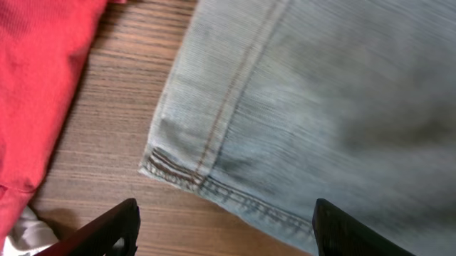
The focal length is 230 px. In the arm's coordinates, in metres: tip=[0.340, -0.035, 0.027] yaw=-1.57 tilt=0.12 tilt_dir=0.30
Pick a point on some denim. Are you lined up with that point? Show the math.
Denim: at (304, 116)
Where the gripper would land: (229, 164)
Offset right in the image ≈ 0.039 m
Offset up in the image ≈ 0.029 m
Image right, in the arm's axes = (cos(yaw), sin(yaw)) = (cos(-1.57), sin(-1.57)) = (0.001, -1.000)
Image up, in the arm's axes = (-sin(yaw), cos(yaw)) = (1.000, 0.001)
Move = offset right × image right + offset up × image up = 0.039 × (0.001, -1.000) + 0.029 × (1.000, 0.001) = (0.029, -0.039) m
New position = tip + move = (0.340, -0.035) + (0.029, -0.039) = (0.369, -0.074) m
Length of the move = √(0.029² + (-0.039)²) = 0.049 m
Lined up (within 0.02 m)? 0.049 ≥ 0.02, so no
